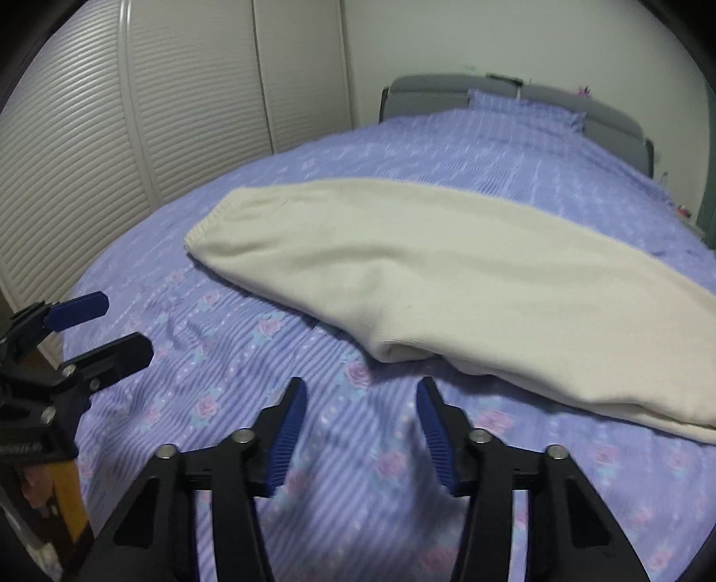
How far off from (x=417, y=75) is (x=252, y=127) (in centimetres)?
111.1

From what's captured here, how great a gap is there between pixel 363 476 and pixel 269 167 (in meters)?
0.725

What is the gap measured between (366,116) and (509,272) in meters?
2.204

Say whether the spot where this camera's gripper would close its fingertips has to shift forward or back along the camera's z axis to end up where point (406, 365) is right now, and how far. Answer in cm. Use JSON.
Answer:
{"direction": "forward", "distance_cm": 2.8}

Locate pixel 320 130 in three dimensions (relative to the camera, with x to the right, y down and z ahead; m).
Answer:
(-0.291, -1.270, 1.676)

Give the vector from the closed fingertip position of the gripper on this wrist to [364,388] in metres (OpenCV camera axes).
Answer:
(0.001, 0.010, 0.022)

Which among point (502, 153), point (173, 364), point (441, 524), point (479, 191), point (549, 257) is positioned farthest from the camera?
point (502, 153)

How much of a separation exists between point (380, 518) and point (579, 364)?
146mm

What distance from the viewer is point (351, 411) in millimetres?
144

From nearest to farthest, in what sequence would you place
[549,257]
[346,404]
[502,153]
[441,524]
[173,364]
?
[441,524]
[346,404]
[173,364]
[549,257]
[502,153]

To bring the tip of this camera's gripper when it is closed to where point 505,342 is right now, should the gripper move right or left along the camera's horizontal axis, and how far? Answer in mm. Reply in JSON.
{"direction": "right", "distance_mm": 79}

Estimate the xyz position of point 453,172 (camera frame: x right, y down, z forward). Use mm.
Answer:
(161, -234, 418)

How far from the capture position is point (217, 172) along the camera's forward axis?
119.1 centimetres

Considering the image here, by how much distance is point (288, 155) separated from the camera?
72.4cm

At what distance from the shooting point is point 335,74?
152.9 centimetres

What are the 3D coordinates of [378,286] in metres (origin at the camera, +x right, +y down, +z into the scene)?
(0.011, -0.014, 0.177)

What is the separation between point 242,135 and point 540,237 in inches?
61.79

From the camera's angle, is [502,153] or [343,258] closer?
[343,258]

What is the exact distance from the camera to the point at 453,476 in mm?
64

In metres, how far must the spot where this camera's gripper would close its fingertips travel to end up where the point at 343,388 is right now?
0.030

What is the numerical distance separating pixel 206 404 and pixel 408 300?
0.499 feet

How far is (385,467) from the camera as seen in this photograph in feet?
0.393

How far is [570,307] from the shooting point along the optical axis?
0.176 meters

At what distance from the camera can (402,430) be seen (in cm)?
12.9

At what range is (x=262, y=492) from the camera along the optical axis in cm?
6.1

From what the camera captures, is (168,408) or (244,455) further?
(168,408)

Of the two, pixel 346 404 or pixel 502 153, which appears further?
pixel 502 153
